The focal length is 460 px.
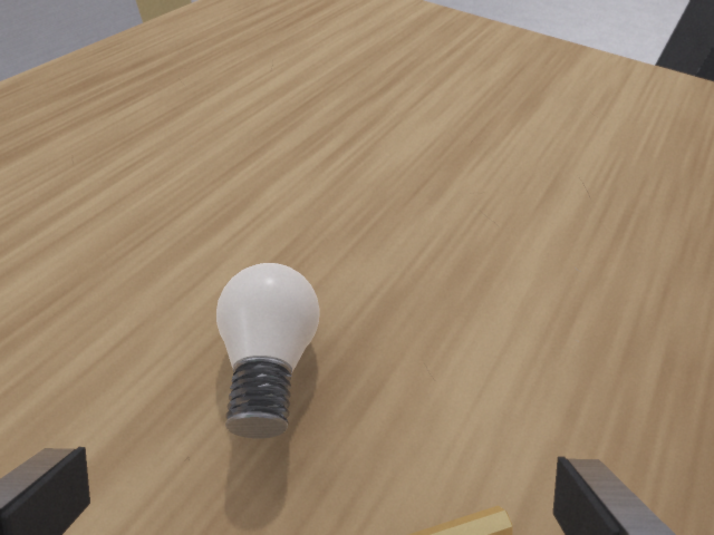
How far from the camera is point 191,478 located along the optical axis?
12.8 cm

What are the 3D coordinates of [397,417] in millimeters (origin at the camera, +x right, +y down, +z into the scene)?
(13, 46, 140)

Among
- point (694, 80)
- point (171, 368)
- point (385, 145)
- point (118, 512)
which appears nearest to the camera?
point (118, 512)

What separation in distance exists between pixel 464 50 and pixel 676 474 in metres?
0.264

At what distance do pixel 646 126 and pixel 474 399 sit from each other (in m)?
0.198

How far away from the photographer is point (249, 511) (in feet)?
0.403

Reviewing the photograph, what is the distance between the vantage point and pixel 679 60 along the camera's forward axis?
5.931 feet

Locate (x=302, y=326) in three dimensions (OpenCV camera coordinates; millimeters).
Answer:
(-16, 17, 134)

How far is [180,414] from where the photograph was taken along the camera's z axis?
0.139 metres

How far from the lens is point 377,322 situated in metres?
0.162

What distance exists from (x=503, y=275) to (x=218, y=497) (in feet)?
0.407

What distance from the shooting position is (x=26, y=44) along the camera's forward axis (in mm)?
492

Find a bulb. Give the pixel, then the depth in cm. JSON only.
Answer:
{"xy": [264, 343], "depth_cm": 12.7}

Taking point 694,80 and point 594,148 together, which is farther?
point 694,80

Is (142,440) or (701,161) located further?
(701,161)

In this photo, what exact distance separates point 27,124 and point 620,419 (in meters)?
0.292

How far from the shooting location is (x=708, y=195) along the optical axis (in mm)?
212

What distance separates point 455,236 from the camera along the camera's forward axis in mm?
191
